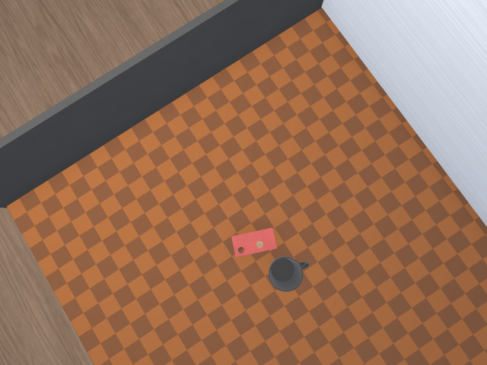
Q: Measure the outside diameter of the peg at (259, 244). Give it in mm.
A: ~20mm
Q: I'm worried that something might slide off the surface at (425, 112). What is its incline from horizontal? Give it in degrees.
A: ~90°
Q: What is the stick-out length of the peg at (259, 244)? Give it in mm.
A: ~7mm
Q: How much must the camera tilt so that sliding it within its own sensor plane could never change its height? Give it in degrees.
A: ~8°
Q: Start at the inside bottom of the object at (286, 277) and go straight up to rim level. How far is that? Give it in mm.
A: ~109mm
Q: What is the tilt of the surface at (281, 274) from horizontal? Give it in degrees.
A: ~0°
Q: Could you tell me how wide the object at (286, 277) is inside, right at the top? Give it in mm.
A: ~85mm
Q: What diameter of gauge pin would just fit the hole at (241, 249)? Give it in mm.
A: ~17mm
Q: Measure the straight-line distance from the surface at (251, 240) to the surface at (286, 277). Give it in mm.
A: ~164mm
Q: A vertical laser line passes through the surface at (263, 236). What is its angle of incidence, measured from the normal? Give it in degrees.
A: ~0°
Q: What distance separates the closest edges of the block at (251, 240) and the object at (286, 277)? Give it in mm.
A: ~24mm
